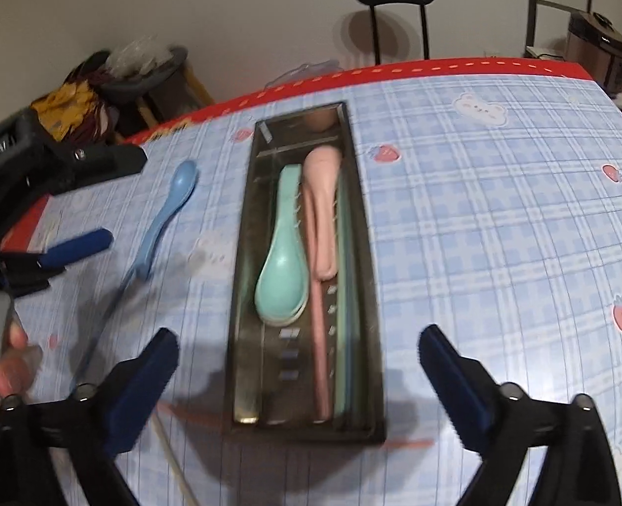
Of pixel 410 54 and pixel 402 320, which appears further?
pixel 410 54

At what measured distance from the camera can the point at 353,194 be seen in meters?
0.223

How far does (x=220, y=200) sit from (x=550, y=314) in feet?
1.056

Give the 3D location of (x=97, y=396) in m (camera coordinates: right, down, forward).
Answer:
(-0.059, 0.041, 0.063)

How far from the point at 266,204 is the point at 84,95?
2.914ft

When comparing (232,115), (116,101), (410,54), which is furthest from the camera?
(410,54)

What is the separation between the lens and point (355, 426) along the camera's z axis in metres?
0.153

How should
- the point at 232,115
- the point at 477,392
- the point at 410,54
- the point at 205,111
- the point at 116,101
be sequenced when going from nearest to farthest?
the point at 477,392 < the point at 232,115 < the point at 205,111 < the point at 116,101 < the point at 410,54

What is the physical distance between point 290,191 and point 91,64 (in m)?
1.071

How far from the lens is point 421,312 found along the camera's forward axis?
7.99 inches

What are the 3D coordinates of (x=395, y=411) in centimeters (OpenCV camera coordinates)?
(5.7, 10.4, 17.6)

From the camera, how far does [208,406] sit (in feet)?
0.678

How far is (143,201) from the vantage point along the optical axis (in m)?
0.347

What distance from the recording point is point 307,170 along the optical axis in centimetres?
27.0

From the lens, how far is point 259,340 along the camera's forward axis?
0.723ft

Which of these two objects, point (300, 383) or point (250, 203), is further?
point (250, 203)

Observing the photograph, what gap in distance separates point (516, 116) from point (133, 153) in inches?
14.29

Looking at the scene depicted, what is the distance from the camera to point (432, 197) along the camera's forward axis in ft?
0.798

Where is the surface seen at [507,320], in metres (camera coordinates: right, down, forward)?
(0.141, 0.049, 0.181)

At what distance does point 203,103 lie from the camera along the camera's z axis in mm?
1032

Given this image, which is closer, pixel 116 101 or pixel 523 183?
pixel 523 183

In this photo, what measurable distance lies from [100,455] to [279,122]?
0.989 feet

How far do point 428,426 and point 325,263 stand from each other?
0.455ft
